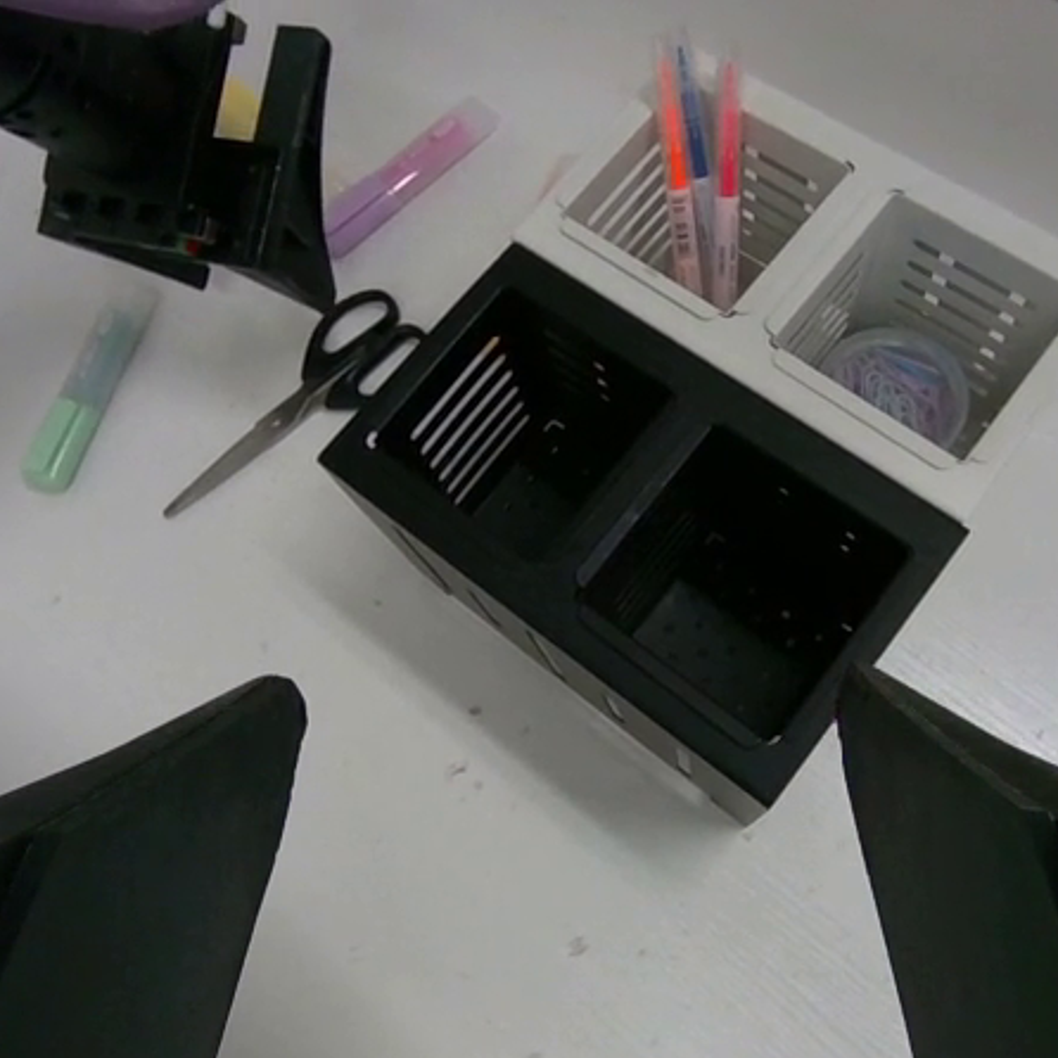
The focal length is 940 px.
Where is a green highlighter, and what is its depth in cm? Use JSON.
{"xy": [69, 423], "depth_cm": 46.8}
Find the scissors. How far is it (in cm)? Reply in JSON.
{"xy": [335, 373], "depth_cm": 47.0}
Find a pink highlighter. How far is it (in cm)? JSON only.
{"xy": [387, 190], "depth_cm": 49.1}
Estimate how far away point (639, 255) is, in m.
0.405
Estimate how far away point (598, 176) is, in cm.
34.2
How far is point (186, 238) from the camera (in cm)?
35.1
